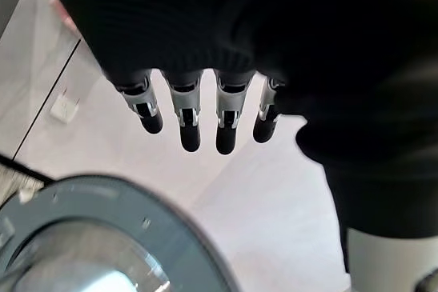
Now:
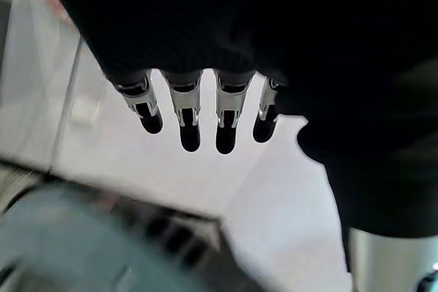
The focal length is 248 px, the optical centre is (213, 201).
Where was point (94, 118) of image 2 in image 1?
[71, 115]
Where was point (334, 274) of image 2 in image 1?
[260, 275]
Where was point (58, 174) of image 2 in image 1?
[22, 163]
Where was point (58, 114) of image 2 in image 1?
[36, 107]
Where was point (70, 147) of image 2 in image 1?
[40, 139]
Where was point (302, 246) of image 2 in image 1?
[239, 252]
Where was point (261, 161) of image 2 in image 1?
[214, 179]
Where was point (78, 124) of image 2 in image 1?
[54, 118]
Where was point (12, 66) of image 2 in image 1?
[1, 57]
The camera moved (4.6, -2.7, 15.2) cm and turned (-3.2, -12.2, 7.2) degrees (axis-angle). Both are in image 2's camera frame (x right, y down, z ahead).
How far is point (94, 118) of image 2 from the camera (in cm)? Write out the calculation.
Match in image 1: (71, 115)
Lens distortion: small
Corrected for the turn = (71, 115) rotated by (3.2, 12.2, -7.2) degrees = (123, 122)
Shift in x = 123 - 94 = 29 px
Pixels from centre = 123 - 213 = -90 px
Depth = (focal length * move right - pixels from centre * move ahead) / shift = (248 * 4.6 - (-90) * 15.2) / 29 = (1140.8 - (-1368)) / 29 = 2508.8 / 29 = 86.5 cm
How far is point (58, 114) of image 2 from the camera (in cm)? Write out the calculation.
Match in image 1: (36, 107)
Lens distortion: small
Corrected for the turn = (36, 107) rotated by (3.2, 12.2, -7.2) degrees = (94, 121)
Shift in x = 94 - 58 = 36 px
Pixels from centre = 94 - 213 = -119 px
Depth = (focal length * move right - pixels from centre * move ahead) / shift = (248 * 4.6 - (-119) * 15.2) / 36 = (1140.8 - (-1808.8)) / 36 = 2949.6 / 36 = 81.9 cm
